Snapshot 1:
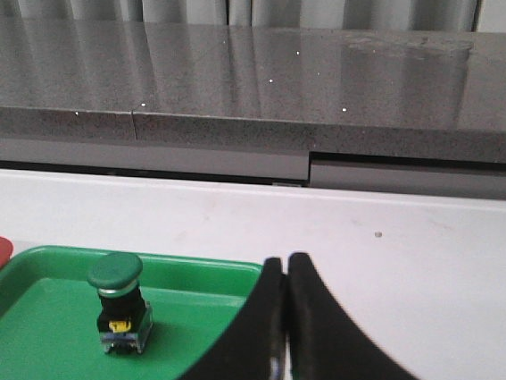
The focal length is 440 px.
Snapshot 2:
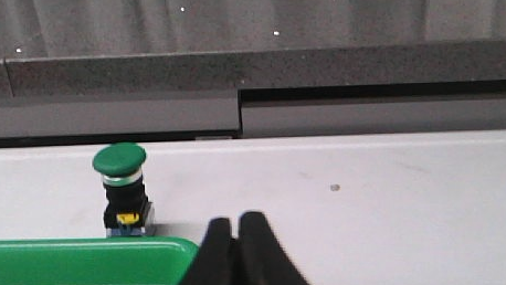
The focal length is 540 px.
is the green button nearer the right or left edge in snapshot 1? left
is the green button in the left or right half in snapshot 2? left
